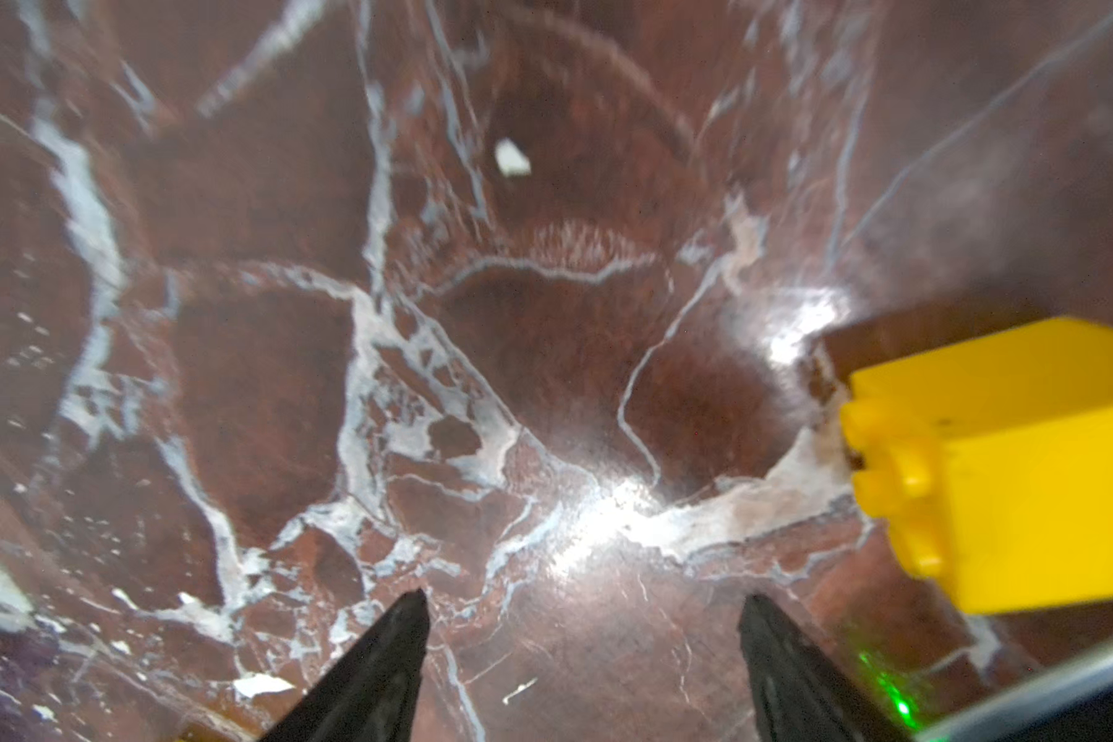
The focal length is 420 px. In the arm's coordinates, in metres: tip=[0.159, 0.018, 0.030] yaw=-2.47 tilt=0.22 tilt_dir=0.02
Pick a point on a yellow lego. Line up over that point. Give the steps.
Yellow lego: pixel (1020, 434)
Spot straight below the gripper: (589, 537)
Error right in the picture ≈ 0.067 m
Error up in the picture ≈ 0.051 m
Picture right, in the arm's axes = (cos(yaw), sin(yaw)) = (cos(-2.47), sin(-2.47)) = (-0.783, -0.622)
Picture up, in the arm's axes = (-sin(yaw), cos(yaw)) = (0.622, -0.783)
Move = error right * picture right + error up * picture up = 0.067 * (-0.783, -0.622) + 0.051 * (0.622, -0.783) = (-0.021, -0.082) m
Goal = tip + move = (0.159, 0.018) + (-0.021, -0.082) = (0.138, -0.064) m
Distance to move = sqrt((-0.021)^2 + (-0.082)^2) = 0.085 m
Already lined up (within 0.02 m)? 0.085 >= 0.02, so no
